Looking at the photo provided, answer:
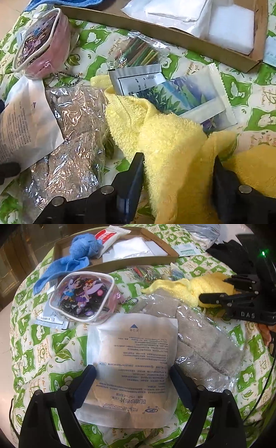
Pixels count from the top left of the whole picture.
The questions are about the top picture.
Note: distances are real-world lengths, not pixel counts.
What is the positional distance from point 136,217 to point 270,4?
1.174 ft

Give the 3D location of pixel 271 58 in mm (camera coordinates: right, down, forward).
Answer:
(173, -74, 172)

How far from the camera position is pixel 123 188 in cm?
8.2

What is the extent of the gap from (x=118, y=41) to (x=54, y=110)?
0.108 meters

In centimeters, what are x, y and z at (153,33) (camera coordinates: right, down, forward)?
(1.5, -9.3, 19.2)

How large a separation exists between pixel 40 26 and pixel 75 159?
0.594 ft

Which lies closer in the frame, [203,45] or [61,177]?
[61,177]

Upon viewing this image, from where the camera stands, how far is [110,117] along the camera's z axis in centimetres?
13.6

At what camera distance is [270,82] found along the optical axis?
0.164 meters

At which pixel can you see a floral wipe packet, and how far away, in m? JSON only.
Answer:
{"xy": [201, 100], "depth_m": 0.152}

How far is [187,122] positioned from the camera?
4.57 inches

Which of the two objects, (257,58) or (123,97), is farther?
(257,58)

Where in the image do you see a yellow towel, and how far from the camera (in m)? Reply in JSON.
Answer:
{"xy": [181, 145], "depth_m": 0.092}

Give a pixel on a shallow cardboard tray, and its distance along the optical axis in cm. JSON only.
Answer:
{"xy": [162, 32], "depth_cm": 18.4}

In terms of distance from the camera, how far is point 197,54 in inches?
7.68

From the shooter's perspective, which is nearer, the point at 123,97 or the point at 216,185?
the point at 216,185

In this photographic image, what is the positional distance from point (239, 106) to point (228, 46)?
81 mm

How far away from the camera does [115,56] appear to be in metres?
0.188

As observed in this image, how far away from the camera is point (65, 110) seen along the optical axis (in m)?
0.159

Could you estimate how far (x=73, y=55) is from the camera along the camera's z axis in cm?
19.7
